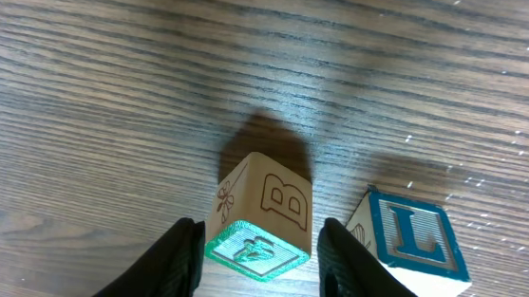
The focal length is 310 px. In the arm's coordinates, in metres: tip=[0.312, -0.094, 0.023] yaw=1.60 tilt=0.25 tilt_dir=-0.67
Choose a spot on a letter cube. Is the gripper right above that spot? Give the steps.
Letter cube: pixel (259, 222)
Spot straight below the gripper: (248, 233)
Offset right in the picture ≈ 0.003 m
Offset up in the picture ≈ 0.003 m
Picture right, in the arm's axes = (cos(yaw), sin(yaw)) = (cos(1.60), sin(1.60)) = (-0.029, 1.000)
Picture up, in the arm's axes = (-sin(yaw), cos(yaw)) = (-1.000, -0.029)
Move = offset right × picture right + offset up × picture up = 0.003 × (-0.029, 1.000) + 0.003 × (-1.000, -0.029) = (-0.003, 0.003) m
Goal = tip + move = (0.312, -0.094) + (-0.003, 0.003) = (0.309, -0.091) m
Distance to move = √((-0.003)² + 0.003²) = 0.004 m
Lined up (within 0.02 m)? 0.004 < 0.02, so yes
